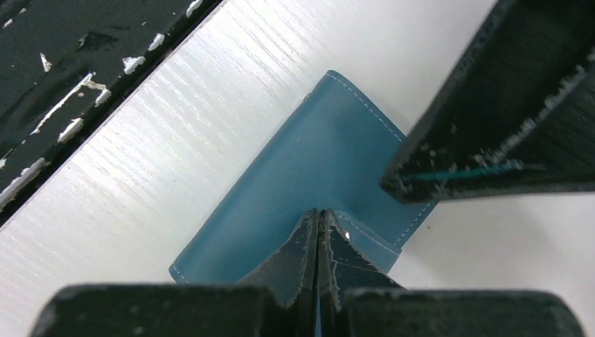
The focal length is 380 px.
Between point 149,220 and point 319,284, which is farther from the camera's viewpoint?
point 149,220

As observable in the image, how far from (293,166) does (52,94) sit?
0.304ft

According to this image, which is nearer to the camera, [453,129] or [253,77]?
[453,129]

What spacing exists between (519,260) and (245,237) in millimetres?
157

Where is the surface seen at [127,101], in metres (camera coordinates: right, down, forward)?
(-0.066, -0.026, 0.151)

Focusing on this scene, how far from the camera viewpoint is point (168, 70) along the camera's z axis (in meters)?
0.15

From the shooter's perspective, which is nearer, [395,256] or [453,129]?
[453,129]

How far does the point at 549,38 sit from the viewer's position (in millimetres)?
83

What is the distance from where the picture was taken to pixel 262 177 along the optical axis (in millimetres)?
156

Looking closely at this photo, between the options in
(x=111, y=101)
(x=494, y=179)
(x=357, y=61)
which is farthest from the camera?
(x=357, y=61)

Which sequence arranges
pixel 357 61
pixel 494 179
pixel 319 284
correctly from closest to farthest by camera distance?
pixel 319 284
pixel 494 179
pixel 357 61

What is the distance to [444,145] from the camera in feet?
0.36

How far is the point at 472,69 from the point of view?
9.6cm

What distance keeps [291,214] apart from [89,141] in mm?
83

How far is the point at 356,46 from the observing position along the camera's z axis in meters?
0.17

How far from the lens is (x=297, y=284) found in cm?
7.7

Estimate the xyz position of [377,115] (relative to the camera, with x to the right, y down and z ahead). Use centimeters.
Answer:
(3.6, -2.4, 16.6)

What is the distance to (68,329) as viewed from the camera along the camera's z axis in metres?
0.03

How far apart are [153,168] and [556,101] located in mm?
140

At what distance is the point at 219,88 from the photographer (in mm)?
159

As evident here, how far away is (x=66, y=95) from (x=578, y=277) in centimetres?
28.3

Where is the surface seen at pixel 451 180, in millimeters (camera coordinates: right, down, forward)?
(47, 4, 111)

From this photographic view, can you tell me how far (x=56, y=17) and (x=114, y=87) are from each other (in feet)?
0.10
